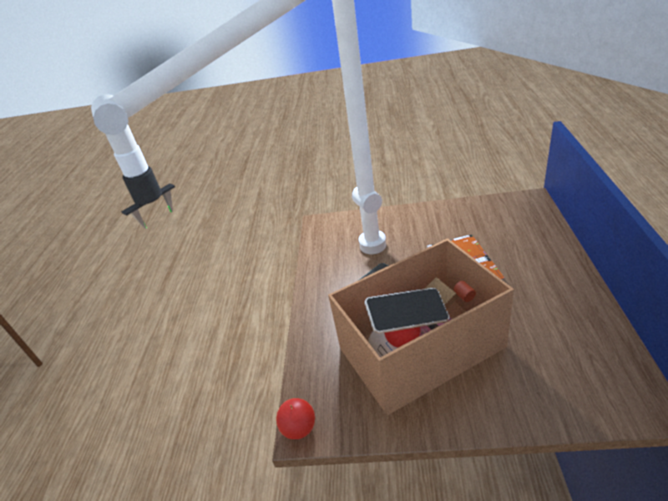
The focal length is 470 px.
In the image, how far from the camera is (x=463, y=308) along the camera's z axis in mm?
1093

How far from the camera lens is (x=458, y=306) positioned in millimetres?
1100

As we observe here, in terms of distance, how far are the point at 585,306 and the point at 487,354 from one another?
0.27 metres

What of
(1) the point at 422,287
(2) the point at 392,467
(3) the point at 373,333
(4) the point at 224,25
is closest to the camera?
(4) the point at 224,25

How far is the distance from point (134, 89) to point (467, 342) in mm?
777

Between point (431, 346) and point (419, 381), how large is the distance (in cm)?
8.9

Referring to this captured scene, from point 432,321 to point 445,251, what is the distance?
0.20m

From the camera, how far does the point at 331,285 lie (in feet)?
4.03

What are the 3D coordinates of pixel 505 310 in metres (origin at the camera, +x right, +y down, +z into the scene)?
(0.335, 0.117, 0.916)

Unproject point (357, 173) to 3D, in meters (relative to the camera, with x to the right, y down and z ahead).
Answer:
(0.059, -0.191, 1.162)

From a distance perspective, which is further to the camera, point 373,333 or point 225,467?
point 225,467

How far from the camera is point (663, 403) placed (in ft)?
2.79

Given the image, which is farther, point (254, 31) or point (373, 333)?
point (373, 333)

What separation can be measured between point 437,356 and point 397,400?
117 mm

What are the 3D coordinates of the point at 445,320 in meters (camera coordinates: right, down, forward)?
(0.218, 0.136, 0.917)

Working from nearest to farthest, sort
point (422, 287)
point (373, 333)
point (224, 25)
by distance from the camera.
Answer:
point (224, 25) → point (373, 333) → point (422, 287)

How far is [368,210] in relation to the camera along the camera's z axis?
121.0 cm

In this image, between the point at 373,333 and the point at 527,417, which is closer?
the point at 527,417

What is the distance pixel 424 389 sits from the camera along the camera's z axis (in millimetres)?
929

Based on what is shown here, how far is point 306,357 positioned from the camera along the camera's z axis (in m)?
1.05

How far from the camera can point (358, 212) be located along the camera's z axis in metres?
1.47

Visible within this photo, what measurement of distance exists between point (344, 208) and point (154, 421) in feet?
5.33

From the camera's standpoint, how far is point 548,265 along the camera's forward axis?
1.17 meters
